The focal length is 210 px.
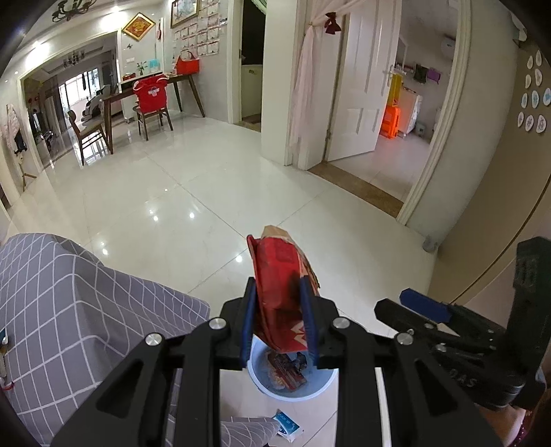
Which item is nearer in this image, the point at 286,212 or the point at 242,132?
the point at 286,212

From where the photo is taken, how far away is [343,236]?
1.109 meters

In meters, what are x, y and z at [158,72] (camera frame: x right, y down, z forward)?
(-2.237, -3.029, 2.635)

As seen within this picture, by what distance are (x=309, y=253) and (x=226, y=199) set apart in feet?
2.091

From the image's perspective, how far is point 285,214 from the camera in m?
1.226

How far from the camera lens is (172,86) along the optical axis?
2.579m

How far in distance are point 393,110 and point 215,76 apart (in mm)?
2436

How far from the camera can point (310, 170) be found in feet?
5.210

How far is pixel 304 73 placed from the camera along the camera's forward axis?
3.382ft

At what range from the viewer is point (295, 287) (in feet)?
0.360

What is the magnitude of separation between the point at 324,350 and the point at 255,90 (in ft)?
9.560

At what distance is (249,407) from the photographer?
21.61 inches

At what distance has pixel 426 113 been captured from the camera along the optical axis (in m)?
2.657

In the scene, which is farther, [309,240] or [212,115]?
[212,115]

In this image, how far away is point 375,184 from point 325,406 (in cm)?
153.0

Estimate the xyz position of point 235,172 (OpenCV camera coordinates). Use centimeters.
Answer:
(-31.4, -46.1, 154.0)

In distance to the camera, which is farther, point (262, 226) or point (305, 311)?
point (262, 226)

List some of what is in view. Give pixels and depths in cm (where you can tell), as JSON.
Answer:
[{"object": "pale blue round plastic bin", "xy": [324, 382]}, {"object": "flattened red cardboard carton", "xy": [281, 275], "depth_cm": 11.1}, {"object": "blue-and-white packet", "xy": [288, 425]}]
